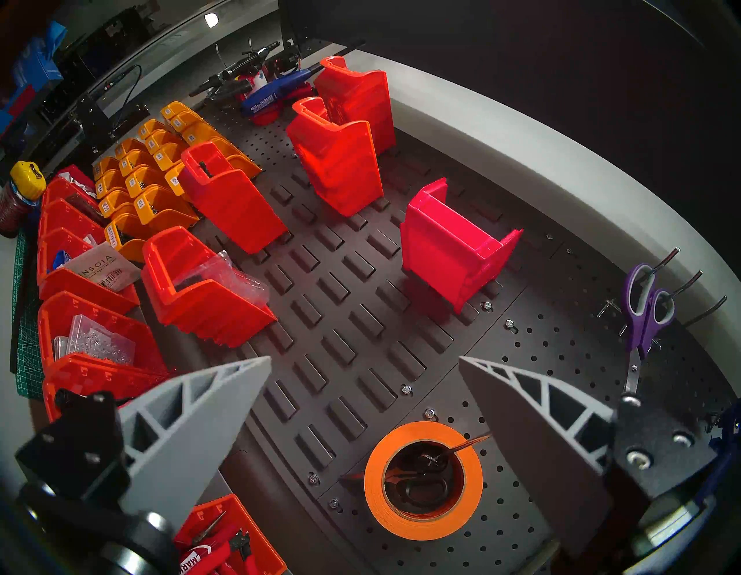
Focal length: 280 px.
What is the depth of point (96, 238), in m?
0.454
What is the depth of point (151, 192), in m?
0.473
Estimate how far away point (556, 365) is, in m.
0.320
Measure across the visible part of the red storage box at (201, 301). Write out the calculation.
Actual size: about 17.6 cm
Endpoints: (144, 244), (243, 344)
Size in the image = sqrt((243 - 144)^2 + (344 - 244)^2) = 141 px
